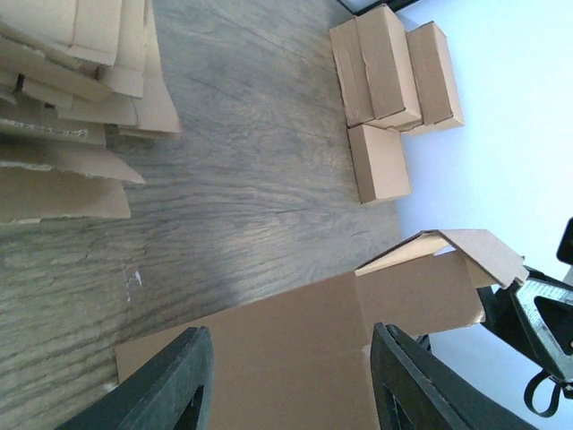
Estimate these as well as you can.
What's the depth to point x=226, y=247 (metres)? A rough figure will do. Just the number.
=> 0.35
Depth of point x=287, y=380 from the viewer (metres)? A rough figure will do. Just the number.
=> 0.15
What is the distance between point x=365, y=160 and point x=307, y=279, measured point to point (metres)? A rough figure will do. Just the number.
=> 0.26
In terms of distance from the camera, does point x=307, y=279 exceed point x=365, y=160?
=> no
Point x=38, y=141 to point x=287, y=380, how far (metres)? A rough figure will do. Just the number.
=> 0.20
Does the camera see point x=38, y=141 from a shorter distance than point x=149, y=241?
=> yes
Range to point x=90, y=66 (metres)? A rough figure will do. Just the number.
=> 0.24
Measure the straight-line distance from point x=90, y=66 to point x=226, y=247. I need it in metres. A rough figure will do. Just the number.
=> 0.19
